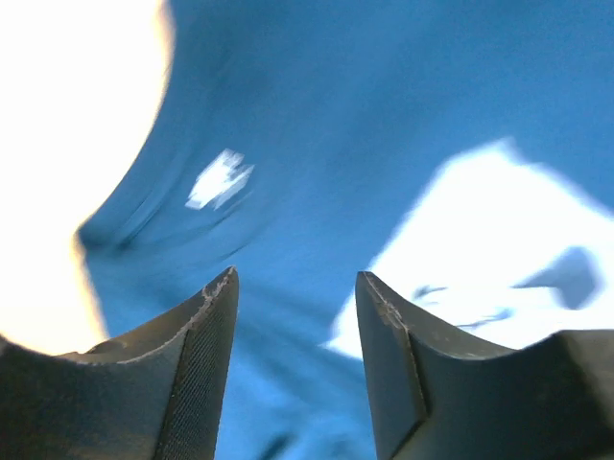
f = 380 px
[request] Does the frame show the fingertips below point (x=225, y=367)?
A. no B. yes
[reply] A
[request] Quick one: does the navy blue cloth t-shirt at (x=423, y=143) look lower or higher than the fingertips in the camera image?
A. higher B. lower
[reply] A
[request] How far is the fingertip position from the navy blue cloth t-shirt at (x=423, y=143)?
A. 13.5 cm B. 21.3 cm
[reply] A
